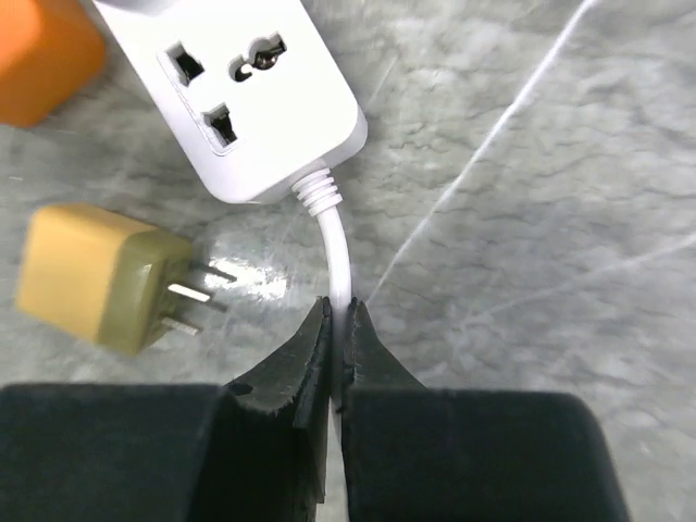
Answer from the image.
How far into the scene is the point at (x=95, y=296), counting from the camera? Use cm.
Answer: Looks like 13.8 cm.
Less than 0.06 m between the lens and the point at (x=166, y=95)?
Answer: No
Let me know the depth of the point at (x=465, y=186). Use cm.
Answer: Depth: 15.3 cm.
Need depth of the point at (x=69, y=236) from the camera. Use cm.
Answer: Approximately 13.6 cm.
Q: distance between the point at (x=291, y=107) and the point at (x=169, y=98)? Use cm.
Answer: Straight line: 3.4 cm.
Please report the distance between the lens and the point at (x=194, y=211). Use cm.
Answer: That's 15.9 cm.
